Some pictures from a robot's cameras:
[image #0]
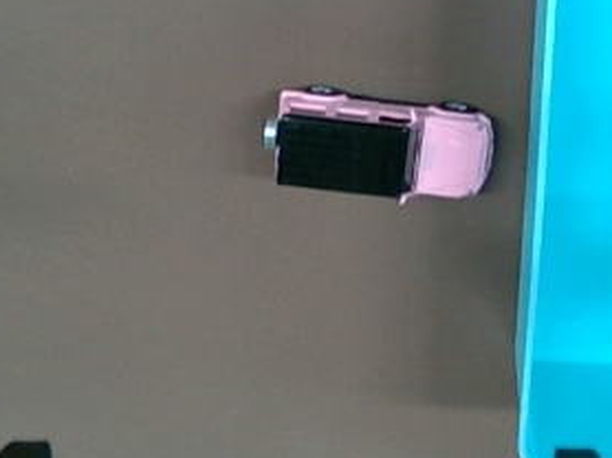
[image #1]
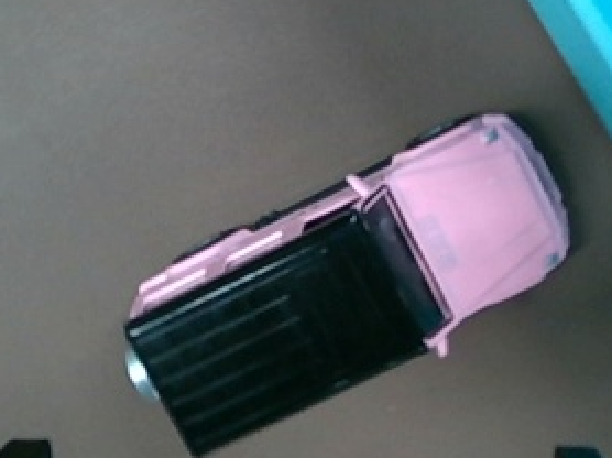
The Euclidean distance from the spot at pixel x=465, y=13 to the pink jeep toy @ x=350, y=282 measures 9.0 cm.
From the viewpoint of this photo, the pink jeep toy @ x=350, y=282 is 21.9 cm away.
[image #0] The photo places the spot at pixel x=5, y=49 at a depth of 51.4 cm.
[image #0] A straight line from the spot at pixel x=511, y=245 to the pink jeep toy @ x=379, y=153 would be 11.9 cm long.
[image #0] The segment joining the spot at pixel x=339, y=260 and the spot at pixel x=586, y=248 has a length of 15.3 cm.
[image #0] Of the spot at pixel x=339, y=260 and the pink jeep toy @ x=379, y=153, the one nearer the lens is the pink jeep toy @ x=379, y=153.
